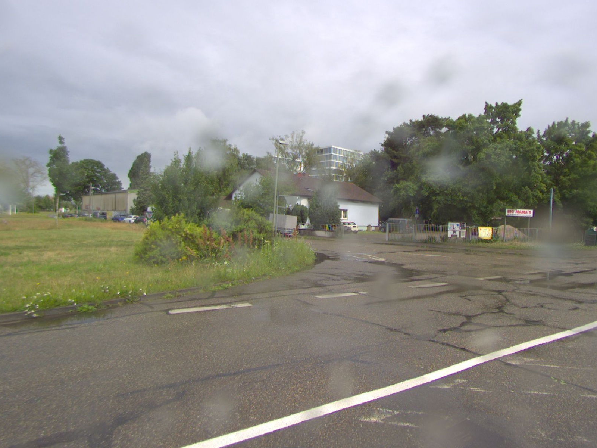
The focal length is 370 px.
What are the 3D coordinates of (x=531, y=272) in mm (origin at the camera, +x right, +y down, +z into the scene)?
(8020, 1610, 12762)

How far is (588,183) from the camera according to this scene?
89.7ft

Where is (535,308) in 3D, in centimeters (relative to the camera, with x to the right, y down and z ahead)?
(450, 154, 704)

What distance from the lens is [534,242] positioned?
25.1 meters

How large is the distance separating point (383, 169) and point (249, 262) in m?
56.1

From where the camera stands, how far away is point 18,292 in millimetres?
6026

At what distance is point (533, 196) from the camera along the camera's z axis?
2802 centimetres

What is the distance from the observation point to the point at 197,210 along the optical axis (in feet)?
47.7

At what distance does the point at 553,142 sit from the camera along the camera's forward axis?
29827 mm

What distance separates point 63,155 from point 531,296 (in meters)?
29.2

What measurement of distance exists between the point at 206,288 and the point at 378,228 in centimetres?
4804

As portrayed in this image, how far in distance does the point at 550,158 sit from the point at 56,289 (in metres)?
35.1

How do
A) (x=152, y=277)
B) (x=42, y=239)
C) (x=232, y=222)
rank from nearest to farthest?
(x=152, y=277), (x=232, y=222), (x=42, y=239)

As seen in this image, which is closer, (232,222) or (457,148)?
(232,222)

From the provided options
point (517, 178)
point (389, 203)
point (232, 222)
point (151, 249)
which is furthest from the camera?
point (389, 203)

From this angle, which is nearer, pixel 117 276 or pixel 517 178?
pixel 117 276

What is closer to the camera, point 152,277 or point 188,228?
point 152,277

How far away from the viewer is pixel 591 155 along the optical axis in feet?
100

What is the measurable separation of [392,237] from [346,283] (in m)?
20.9

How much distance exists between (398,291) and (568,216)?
87.4 feet

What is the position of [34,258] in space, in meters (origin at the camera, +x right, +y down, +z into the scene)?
(-6.88, 0.88, 9.48)

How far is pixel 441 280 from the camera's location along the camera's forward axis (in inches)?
408

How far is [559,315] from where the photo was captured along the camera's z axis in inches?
256
